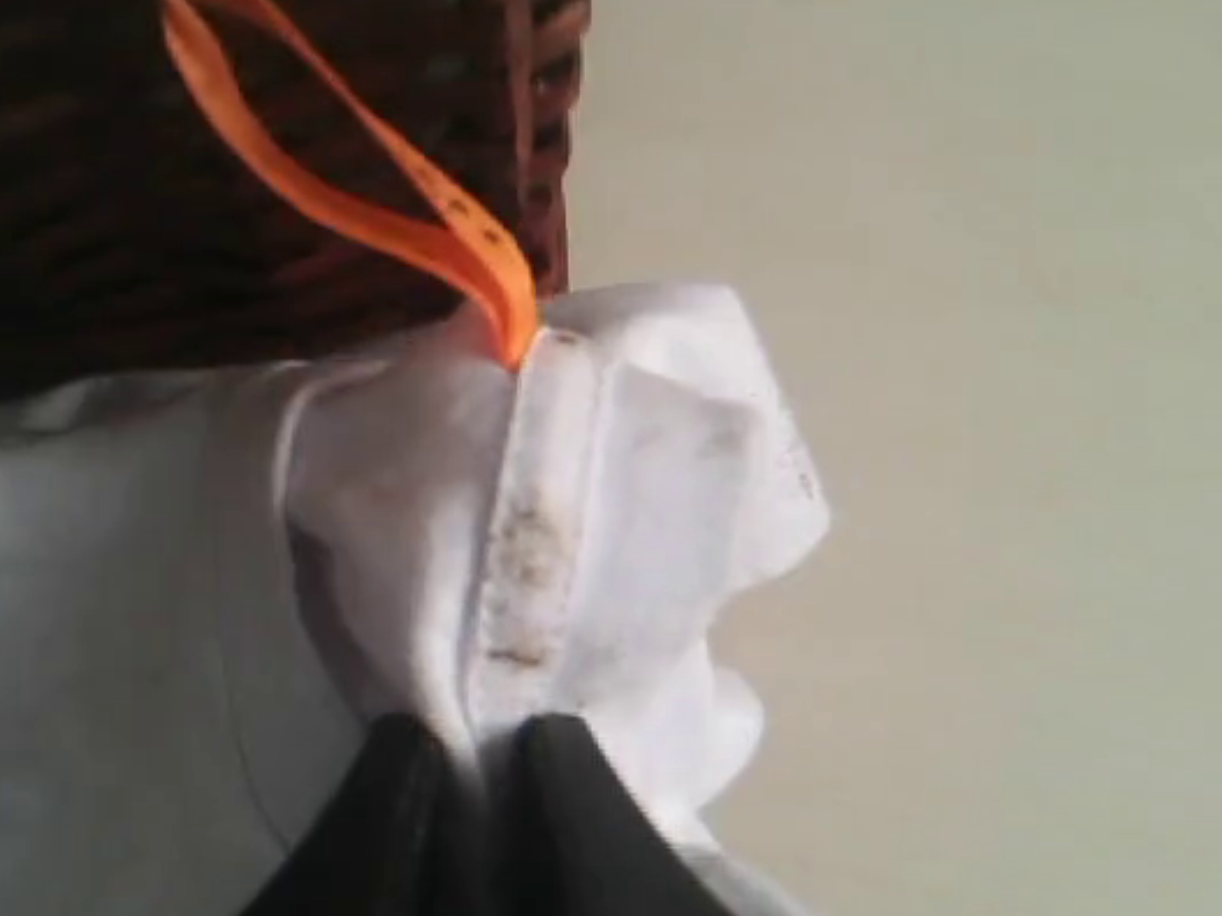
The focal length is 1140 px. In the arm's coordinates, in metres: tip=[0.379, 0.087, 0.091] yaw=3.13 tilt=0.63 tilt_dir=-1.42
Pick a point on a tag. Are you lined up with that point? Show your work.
Tag: pixel (353, 158)
Spot straight below the gripper: (528, 785)
Error right in the image ≈ -0.022 m
Error up in the image ≈ 0.094 m
Image right, in the arm's axes = (cos(yaw), sin(yaw)) = (cos(3.13), sin(3.13)) = (-1.000, 0.012)
Image up, in the arm's axes = (-sin(yaw), cos(yaw)) = (-0.012, -1.000)
Move = error right * image right + error up * image up = -0.022 * (-1.000, 0.012) + 0.094 * (-0.012, -1.000) = (0.021, -0.094) m
Goal = tip + move = (0.379, 0.087) + (0.021, -0.094) = (0.400, -0.007) m
Distance to move = sqrt(0.021^2 + (-0.094)^2) = 0.096 m
Lined up (within 0.02 m)? 0.096 >= 0.02, so no
